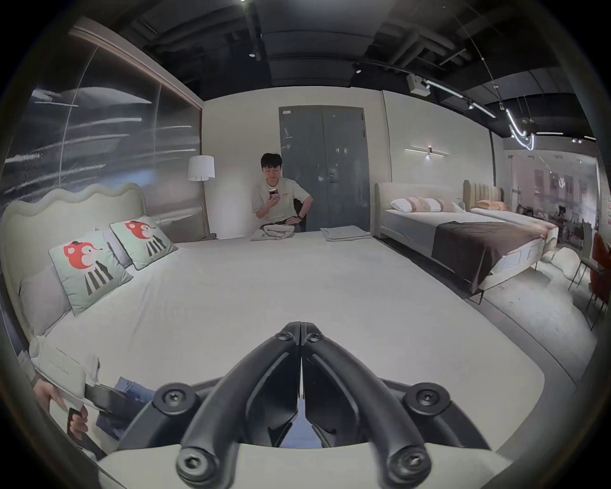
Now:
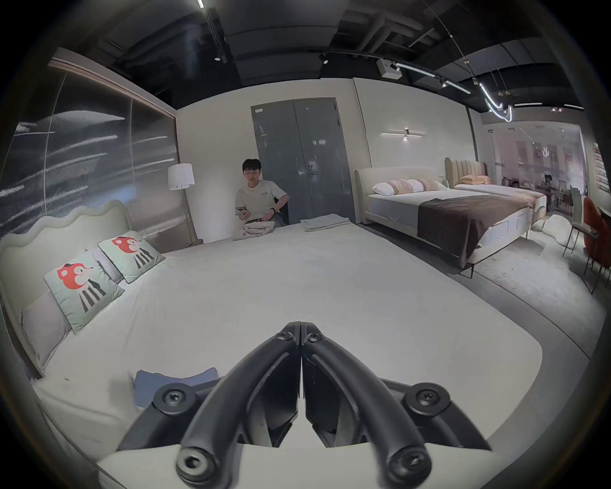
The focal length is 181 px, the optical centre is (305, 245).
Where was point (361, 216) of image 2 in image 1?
[376, 229]
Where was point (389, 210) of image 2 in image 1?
[406, 227]
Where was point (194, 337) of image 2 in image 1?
[212, 342]
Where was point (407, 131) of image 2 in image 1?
[430, 149]
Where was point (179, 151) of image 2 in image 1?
[202, 142]
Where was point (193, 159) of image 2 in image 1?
[216, 152]
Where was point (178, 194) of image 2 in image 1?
[196, 185]
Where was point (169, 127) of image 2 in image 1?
[195, 118]
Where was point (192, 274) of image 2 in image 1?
[208, 270]
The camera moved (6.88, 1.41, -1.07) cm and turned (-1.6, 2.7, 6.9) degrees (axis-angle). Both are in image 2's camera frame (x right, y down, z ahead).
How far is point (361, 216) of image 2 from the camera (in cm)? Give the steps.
Same point in image 1: (376, 229)
Lens distortion: small
Corrected for the turn = (376, 229) rotated by (1.6, -2.7, -6.9) degrees = (364, 216)
Shift in x = 364 - 361 = 3 px, too small to triangulate
Estimated depth ~ 307.1 cm
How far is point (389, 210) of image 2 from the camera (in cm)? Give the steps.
Same point in image 1: (406, 227)
Lens distortion: too large to triangulate
Estimated depth ~ 217.1 cm
